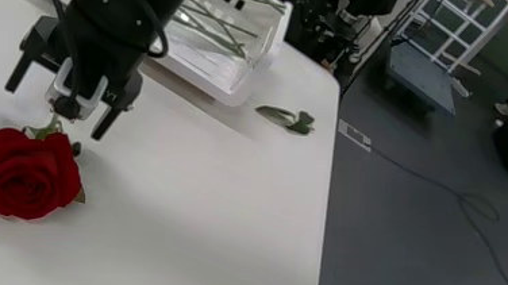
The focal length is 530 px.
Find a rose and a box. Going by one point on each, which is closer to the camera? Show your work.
Rose: at (30, 173), depth: about 46.7 cm
Box: at (223, 46), depth: about 94.2 cm
Compare the depths: 46.7 < 94.2
Closer: rose
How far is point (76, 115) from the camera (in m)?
0.461
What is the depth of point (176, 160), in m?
0.673
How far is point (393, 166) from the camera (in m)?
2.826
